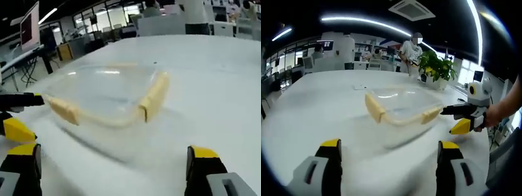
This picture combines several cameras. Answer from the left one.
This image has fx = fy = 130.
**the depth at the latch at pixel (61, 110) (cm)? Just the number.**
13

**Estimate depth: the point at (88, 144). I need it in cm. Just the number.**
17

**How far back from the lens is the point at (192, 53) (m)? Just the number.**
0.42

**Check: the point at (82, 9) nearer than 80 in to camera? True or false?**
false

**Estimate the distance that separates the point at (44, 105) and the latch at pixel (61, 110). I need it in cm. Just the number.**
21

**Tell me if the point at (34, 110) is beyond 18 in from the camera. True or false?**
false

